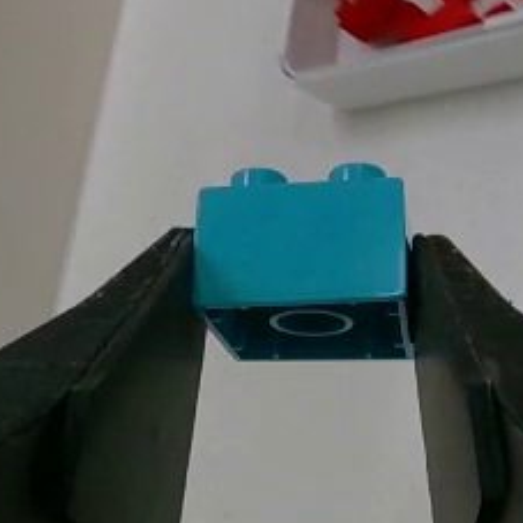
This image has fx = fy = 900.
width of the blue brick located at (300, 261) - 0.031m
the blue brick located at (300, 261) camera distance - 0.129m
